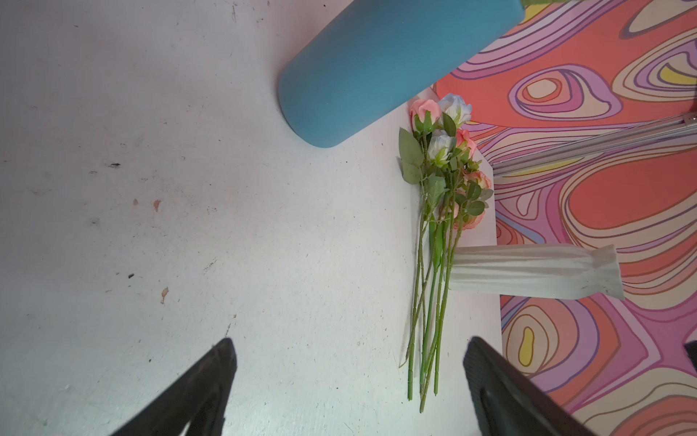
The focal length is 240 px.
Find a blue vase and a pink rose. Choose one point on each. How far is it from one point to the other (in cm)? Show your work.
Blue vase: pixel (390, 46), depth ≈ 18.2 cm
Pink rose: pixel (422, 105), depth ≈ 45.0 cm
Difference in the image plane ≈ 12.6 cm
Depth difference = 45.0 − 18.2 = 26.8 cm
Distance = √(difference in the image plane² + depth difference²) = √(12.6² + 26.8²) = 29.6 cm
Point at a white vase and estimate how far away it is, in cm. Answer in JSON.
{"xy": [565, 271], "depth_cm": 35.1}
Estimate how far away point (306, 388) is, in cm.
24.9
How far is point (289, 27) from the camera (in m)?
0.299
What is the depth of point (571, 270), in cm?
34.7
